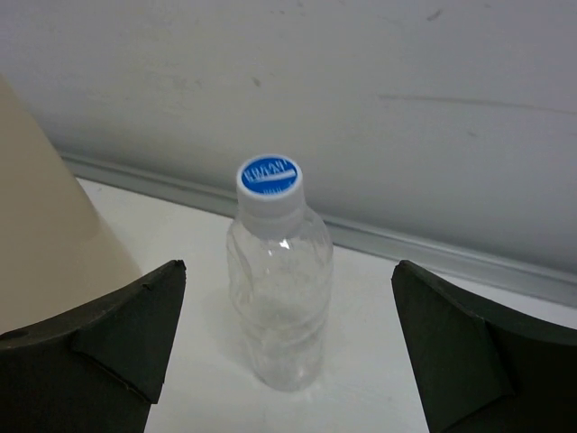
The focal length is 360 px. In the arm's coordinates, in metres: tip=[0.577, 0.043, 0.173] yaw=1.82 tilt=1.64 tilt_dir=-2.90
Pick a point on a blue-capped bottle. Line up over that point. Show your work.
Blue-capped bottle: at (279, 245)
Spot straight below the gripper: (306, 412)
Offset right in the image ≈ -0.005 m
Offset up in the image ≈ 0.025 m
Image right, in the arm's axes = (cos(yaw), sin(yaw)) = (cos(1.82), sin(1.82)) = (-0.247, 0.969)
Image up, in the arm's axes = (-sin(yaw), cos(yaw)) = (-0.969, -0.247)
Move = offset right × image right + offset up × image up = -0.005 × (-0.247, 0.969) + 0.025 × (-0.969, -0.247) = (-0.023, -0.011) m
Target = tip + move = (0.577, 0.043) + (-0.023, -0.011) = (0.554, 0.032) m
Distance to move = √((-0.023)² + (-0.011)²) = 0.025 m
Lined up already (within 0.02 m)? 0.025 ≥ 0.02, so no
